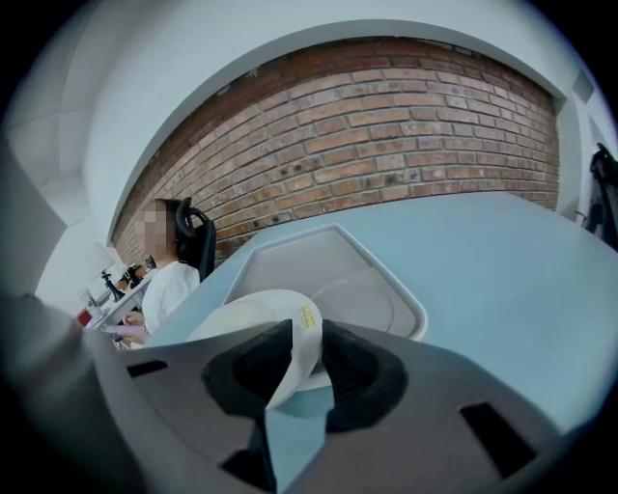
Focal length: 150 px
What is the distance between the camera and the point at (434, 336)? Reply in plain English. Relative to the camera, the point at (434, 336) sits at a depth of 11 cm.
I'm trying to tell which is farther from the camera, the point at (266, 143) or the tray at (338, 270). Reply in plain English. Out of the point at (266, 143) and the tray at (338, 270), the one further from the camera is the point at (266, 143).
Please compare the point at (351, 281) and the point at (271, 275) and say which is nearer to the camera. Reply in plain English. Comparing how far the point at (351, 281) and the point at (271, 275) are from the camera, the nearer is the point at (351, 281).
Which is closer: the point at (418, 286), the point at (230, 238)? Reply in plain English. Checking the point at (418, 286) against the point at (230, 238), the one with less depth is the point at (418, 286).
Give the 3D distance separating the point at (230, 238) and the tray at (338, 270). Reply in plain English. The distance from the point at (230, 238) to the tray at (338, 270) is 73 cm.
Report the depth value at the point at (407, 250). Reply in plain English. By my estimate, the point at (407, 250) is 24 cm from the camera.
